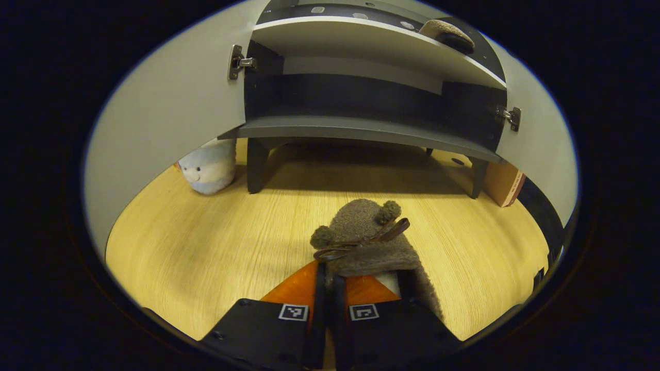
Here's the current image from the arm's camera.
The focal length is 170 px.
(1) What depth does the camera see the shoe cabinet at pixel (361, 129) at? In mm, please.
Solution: 209 millimetres
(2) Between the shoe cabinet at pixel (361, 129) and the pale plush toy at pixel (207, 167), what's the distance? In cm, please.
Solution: 27.4 centimetres
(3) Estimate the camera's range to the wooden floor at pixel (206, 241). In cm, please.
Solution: 19.4 centimetres
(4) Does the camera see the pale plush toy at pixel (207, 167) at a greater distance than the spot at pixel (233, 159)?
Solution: no
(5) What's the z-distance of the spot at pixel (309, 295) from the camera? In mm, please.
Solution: 78 millimetres
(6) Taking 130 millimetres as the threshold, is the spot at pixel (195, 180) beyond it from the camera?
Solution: yes
